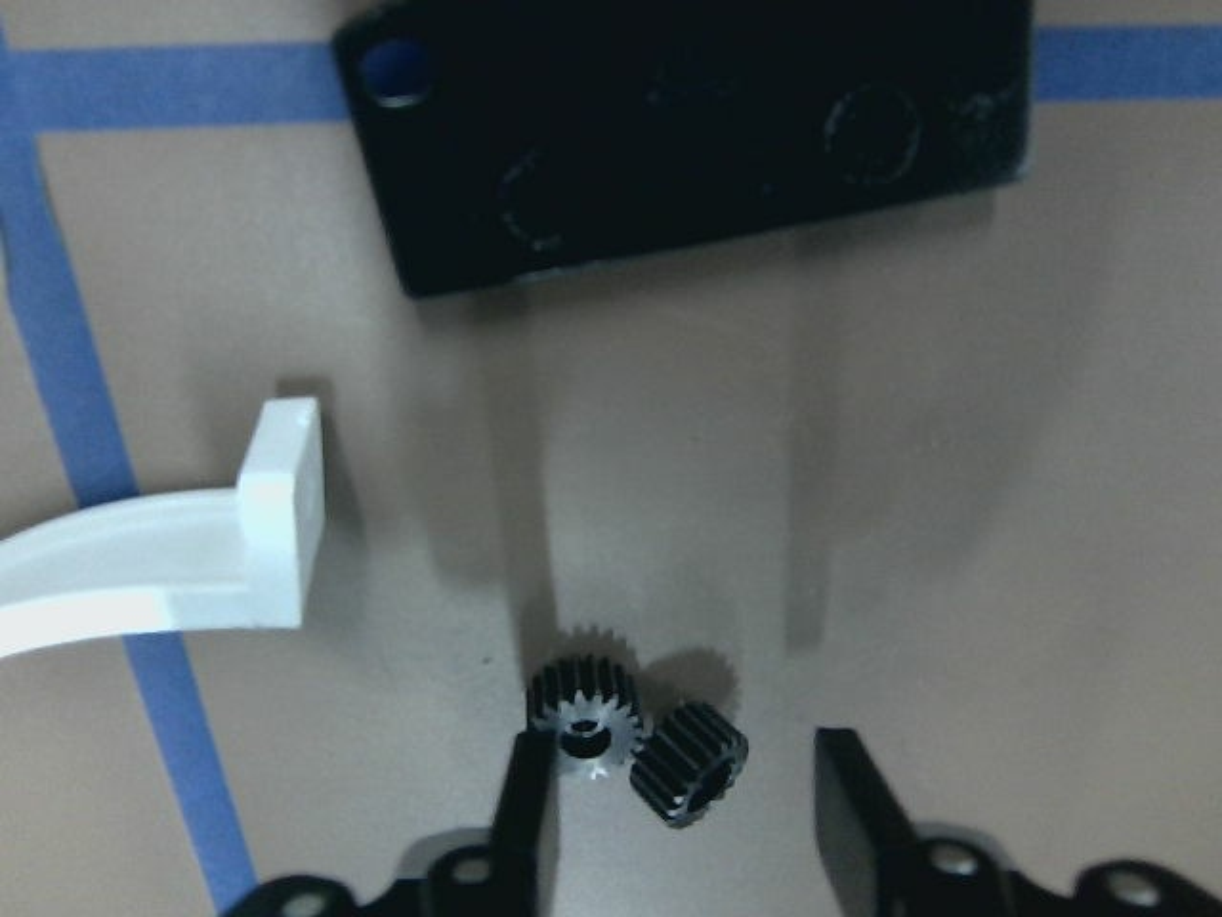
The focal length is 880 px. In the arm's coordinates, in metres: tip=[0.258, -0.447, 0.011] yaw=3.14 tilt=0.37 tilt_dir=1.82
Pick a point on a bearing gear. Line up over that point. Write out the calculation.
Bearing gear: pixel (587, 702)
Spot straight below the gripper: (677, 746)
Error right in the image ~ -0.017 m
Error up in the image ~ 0.013 m
Image right, in the arm's axes = (cos(yaw), sin(yaw)) = (cos(3.14), sin(3.14)) = (-1.000, 0.002)
Image up, in the arm's axes = (-sin(yaw), cos(yaw)) = (-0.002, -1.000)
Move = error right * image right + error up * image up = -0.017 * (-1.000, 0.002) + 0.013 * (-0.002, -1.000) = (0.017, -0.013) m
New position = tip + move = (0.258, -0.447) + (0.017, -0.013) = (0.275, -0.460) m
Distance to move = sqrt(0.017**2 + (-0.013)**2) = 0.021 m
Lined up already (within 0.02 m)? 0.021 >= 0.02, so no
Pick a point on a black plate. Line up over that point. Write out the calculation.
Black plate: pixel (688, 134)
Spot straight below the gripper: (677, 746)
Error right in the image ~ -0.001 m
Error up in the image ~ 0.110 m
Image right, in the arm's axes = (cos(yaw), sin(yaw)) = (cos(3.14), sin(3.14)) = (-1.000, 0.002)
Image up, in the arm's axes = (-sin(yaw), cos(yaw)) = (-0.002, -1.000)
Move = error right * image right + error up * image up = -0.001 * (-1.000, 0.002) + 0.110 * (-0.002, -1.000) = (0.001, -0.110) m
New position = tip + move = (0.258, -0.447) + (0.001, -0.110) = (0.259, -0.557) m
Distance to move = sqrt(0.001**2 + (-0.110)**2) = 0.110 m
Lined up already (within 0.02 m)? 0.110 >= 0.02, so no
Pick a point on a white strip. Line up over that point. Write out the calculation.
White strip: pixel (212, 554)
Spot straight below the gripper: (677, 746)
Error right in the image ~ -0.071 m
Error up in the image ~ 0.054 m
Image right, in the arm's axes = (cos(yaw), sin(yaw)) = (cos(3.14), sin(3.14)) = (-1.000, 0.002)
Image up, in the arm's axes = (-sin(yaw), cos(yaw)) = (-0.002, -1.000)
Move = error right * image right + error up * image up = -0.071 * (-1.000, 0.002) + 0.054 * (-0.002, -1.000) = (0.071, -0.054) m
New position = tip + move = (0.258, -0.447) + (0.071, -0.054) = (0.329, -0.501) m
Distance to move = sqrt(0.071**2 + (-0.054)**2) = 0.089 m
Lined up already (within 0.02 m)? 0.089 >= 0.02, so no
